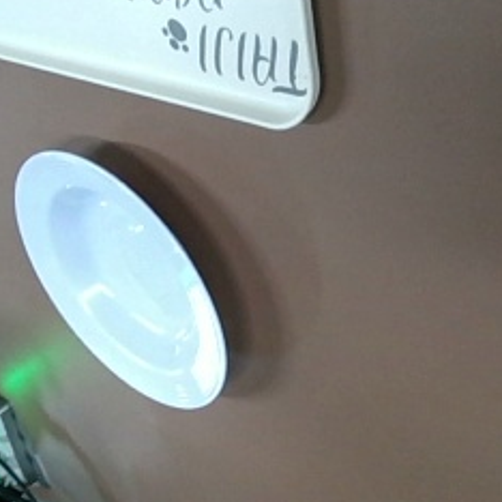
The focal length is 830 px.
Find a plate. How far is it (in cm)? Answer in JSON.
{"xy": [112, 264], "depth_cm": 64.9}
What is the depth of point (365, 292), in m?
0.49
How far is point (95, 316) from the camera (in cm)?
67.8
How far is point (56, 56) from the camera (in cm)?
55.6
